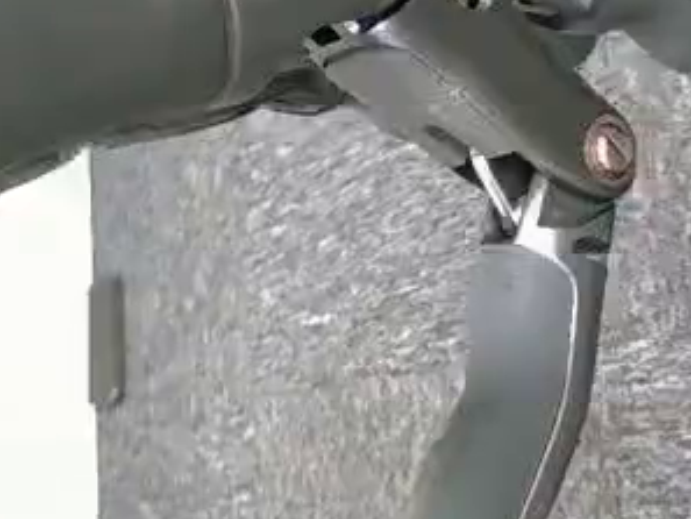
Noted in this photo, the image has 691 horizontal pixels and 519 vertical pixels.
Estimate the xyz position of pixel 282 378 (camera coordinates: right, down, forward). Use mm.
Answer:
(-65, 133, 1150)

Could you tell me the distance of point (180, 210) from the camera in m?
1.326

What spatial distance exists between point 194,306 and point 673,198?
2.243ft

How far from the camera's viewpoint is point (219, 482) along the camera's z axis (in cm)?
122.6

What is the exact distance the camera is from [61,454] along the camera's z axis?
145.2 cm

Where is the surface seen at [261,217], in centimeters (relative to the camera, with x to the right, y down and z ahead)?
(-8.8, -4.6, 119.9)

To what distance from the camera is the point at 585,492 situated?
81.9 cm

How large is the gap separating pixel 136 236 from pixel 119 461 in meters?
0.298

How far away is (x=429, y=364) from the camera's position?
0.981 meters

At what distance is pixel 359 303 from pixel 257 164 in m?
0.244

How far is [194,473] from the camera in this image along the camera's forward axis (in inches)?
49.84

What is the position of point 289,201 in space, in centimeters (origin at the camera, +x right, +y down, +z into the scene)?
(-5.5, -6.3, 116.2)

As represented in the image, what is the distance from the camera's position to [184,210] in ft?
4.329

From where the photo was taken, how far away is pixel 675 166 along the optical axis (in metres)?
0.777

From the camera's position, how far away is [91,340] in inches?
57.94
